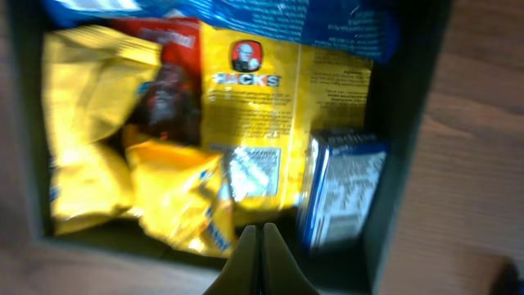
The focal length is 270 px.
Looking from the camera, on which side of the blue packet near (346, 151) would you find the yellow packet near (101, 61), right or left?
left
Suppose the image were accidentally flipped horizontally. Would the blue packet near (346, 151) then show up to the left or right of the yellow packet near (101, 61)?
left
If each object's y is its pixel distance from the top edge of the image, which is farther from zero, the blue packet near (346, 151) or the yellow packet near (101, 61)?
the blue packet
